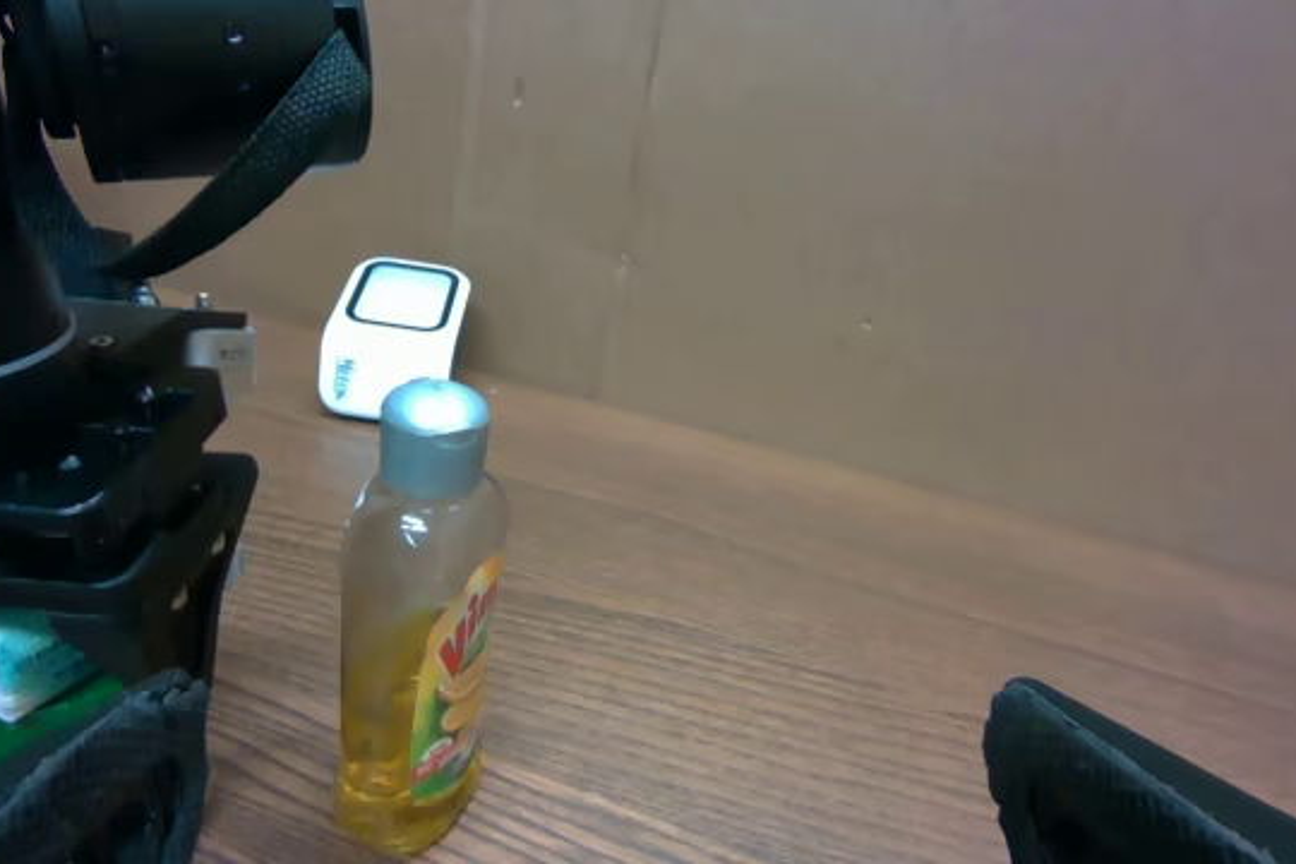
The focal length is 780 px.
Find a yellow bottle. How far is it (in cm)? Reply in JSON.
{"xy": [426, 637], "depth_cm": 22.8}
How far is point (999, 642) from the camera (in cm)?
44.3
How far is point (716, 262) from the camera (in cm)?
59.4
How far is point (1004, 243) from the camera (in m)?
0.54
